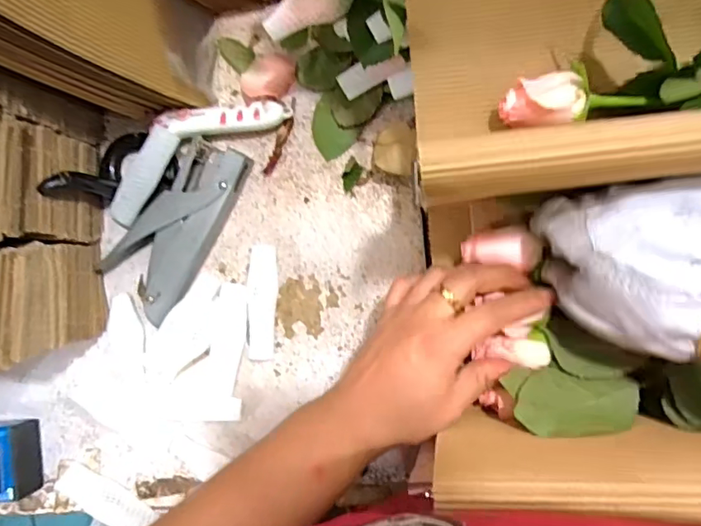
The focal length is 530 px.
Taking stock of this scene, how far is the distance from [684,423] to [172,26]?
1.459 feet

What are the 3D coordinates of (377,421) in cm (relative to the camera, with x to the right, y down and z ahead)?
(1.5, 8.8, 29.8)

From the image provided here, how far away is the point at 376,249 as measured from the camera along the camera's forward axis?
0.428 metres

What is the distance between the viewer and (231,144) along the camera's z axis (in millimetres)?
451

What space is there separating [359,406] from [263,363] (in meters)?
0.157

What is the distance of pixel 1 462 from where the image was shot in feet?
1.402

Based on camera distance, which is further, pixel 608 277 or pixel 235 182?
pixel 235 182

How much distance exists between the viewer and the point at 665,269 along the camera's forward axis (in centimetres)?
23.9

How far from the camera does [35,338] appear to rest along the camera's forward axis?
0.376 meters

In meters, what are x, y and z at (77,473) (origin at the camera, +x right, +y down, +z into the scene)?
(-0.229, 0.177, 0.452)

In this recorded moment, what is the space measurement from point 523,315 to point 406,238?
0.137 metres

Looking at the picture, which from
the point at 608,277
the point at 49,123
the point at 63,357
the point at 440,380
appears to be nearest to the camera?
the point at 608,277

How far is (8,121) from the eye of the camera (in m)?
0.362

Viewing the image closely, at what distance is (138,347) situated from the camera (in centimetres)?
44.6

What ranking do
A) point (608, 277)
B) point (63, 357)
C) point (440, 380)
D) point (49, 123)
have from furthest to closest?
point (63, 357) > point (49, 123) > point (440, 380) > point (608, 277)

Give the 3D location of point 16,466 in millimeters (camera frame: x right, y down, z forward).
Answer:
(-271, 166, 438)

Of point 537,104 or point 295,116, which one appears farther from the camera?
point 295,116

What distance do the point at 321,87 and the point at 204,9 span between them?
0.390ft

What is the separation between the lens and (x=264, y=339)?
43.3cm

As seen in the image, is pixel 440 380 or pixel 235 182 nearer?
pixel 440 380

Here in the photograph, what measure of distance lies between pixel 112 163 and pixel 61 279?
0.112m

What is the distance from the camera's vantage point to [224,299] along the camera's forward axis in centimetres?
43.3

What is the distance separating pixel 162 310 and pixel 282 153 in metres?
0.161
